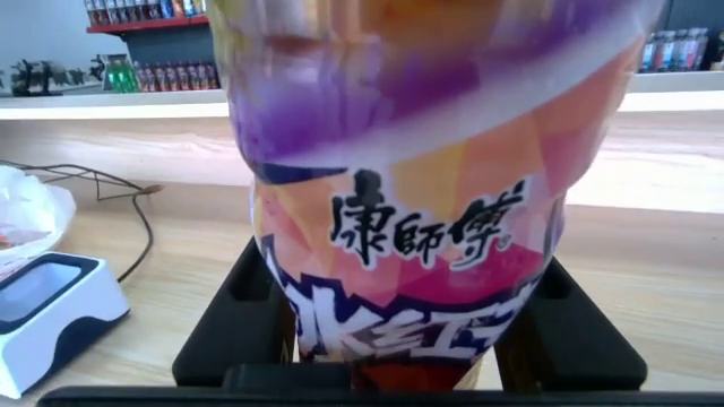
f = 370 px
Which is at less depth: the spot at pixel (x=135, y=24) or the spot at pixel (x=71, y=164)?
the spot at pixel (x=71, y=164)
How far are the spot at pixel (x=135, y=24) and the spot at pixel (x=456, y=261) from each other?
265.2 cm
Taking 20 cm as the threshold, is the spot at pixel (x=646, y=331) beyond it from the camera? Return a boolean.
true
